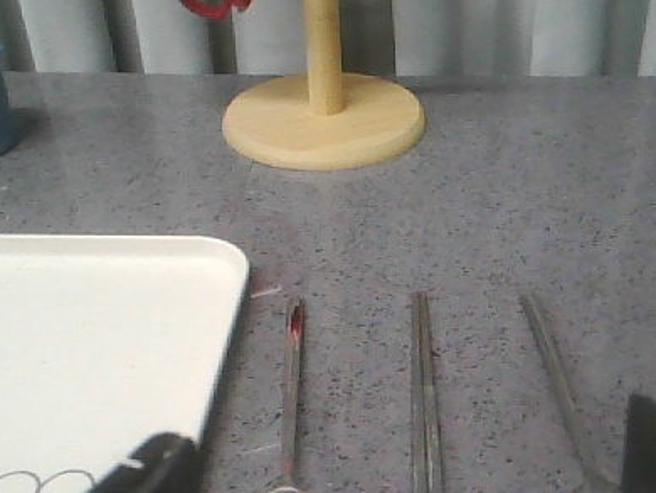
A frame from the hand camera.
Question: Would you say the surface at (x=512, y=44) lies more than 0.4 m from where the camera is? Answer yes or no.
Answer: Yes.

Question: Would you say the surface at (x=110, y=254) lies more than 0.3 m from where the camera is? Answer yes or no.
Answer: Yes.

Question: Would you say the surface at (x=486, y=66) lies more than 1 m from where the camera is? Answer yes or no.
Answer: No.

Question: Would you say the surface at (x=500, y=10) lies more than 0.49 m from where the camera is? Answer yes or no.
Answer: Yes.

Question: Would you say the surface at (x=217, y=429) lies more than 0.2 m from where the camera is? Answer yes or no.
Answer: Yes.

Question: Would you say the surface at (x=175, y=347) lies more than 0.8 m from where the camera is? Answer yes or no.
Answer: No.

